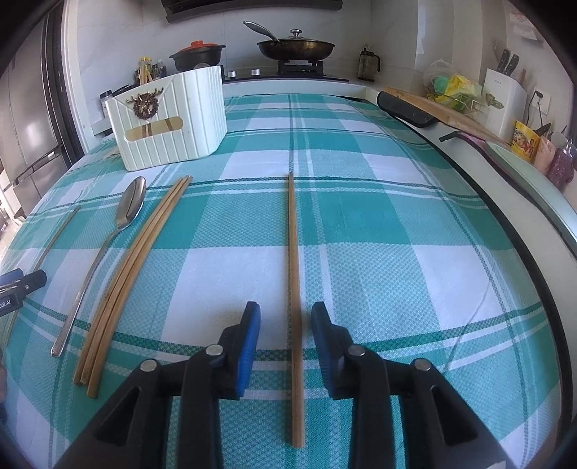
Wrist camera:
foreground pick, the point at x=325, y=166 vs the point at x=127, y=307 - The point at x=127, y=307
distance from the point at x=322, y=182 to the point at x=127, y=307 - 0.208 m
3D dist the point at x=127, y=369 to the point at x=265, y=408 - 0.087 m
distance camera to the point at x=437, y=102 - 0.396 m
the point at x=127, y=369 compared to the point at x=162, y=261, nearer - The point at x=127, y=369
